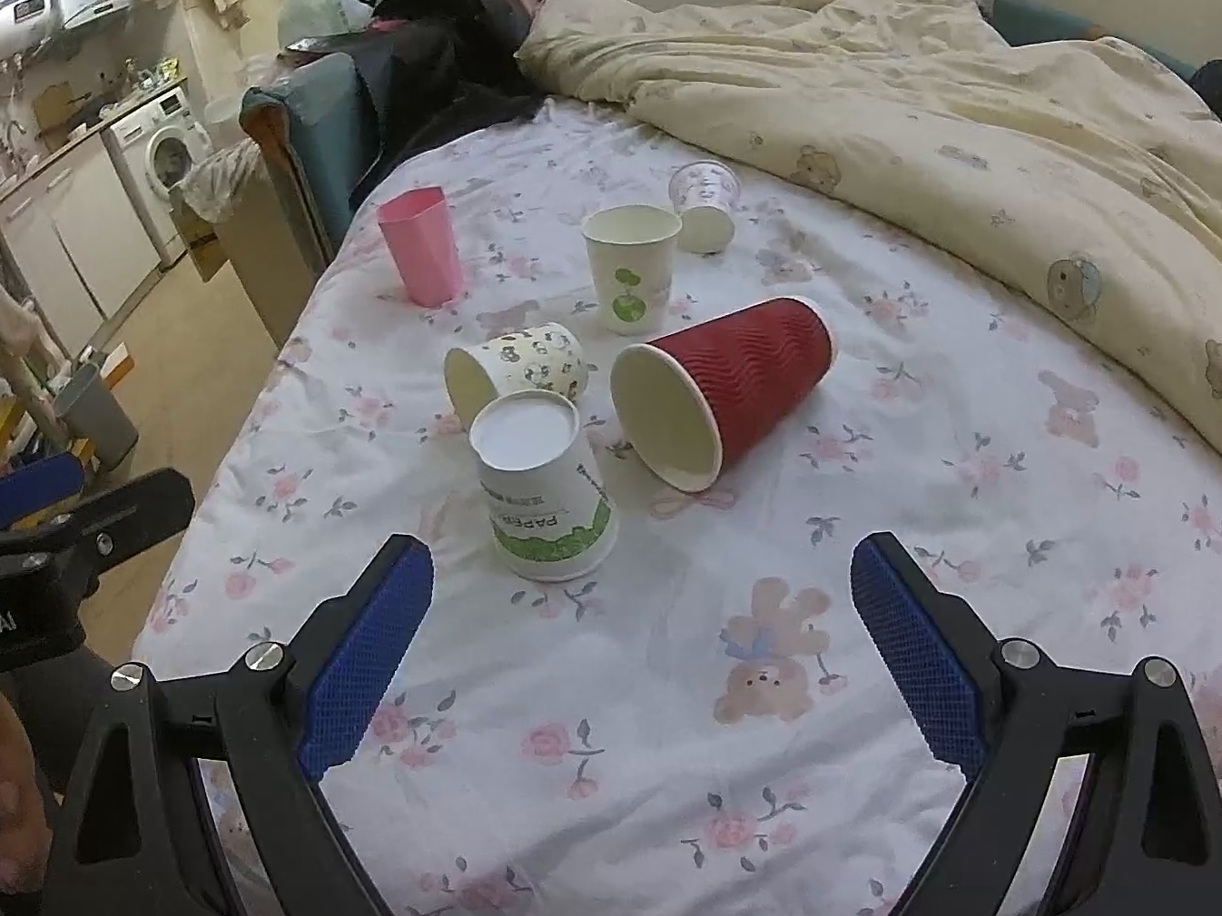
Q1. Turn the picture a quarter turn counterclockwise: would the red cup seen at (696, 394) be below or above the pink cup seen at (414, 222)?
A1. above

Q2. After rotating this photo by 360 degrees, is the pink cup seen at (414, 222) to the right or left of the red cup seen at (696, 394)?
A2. left

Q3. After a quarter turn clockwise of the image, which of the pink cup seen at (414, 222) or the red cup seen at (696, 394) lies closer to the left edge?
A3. the red cup

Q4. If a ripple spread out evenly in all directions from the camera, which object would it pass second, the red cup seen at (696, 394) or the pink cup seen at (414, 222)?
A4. the pink cup

